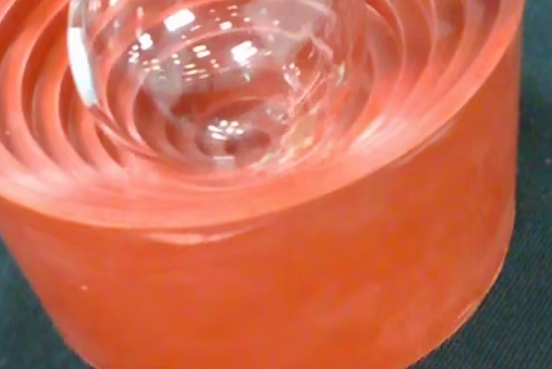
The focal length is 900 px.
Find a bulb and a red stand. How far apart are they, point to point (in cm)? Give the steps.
Bulb: at (215, 25), depth ≈ 14.2 cm
Red stand: at (271, 292), depth ≈ 12.2 cm
Offset across the image ≈ 4.0 cm
Depth offset = 14.2 − 12.2 = 2.0 cm
Straight-line distance = √(offset across the image² + depth offset²) = √(4.0² + 2.0²) = 4.5 cm
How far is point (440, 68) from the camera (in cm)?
13.2
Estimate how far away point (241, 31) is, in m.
0.141
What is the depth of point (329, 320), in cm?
12.9
